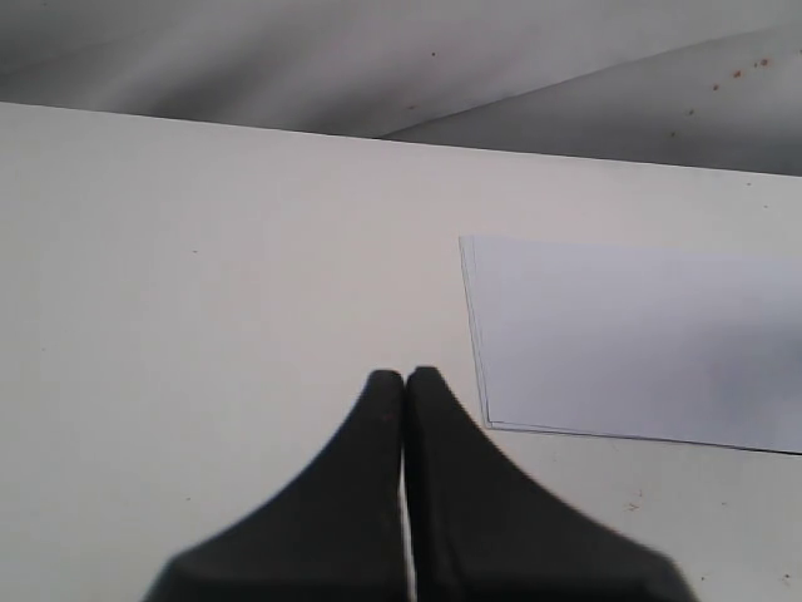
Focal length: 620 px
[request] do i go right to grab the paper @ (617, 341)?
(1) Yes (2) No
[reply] (1) Yes
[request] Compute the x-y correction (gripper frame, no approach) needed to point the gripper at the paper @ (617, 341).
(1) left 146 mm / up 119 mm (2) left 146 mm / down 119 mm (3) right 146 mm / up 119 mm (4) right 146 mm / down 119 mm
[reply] (4) right 146 mm / down 119 mm
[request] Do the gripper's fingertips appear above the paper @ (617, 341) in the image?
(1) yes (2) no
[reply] (2) no
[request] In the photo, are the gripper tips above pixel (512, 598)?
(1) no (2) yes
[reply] (2) yes
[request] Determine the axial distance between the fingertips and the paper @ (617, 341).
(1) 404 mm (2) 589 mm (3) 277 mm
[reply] (3) 277 mm
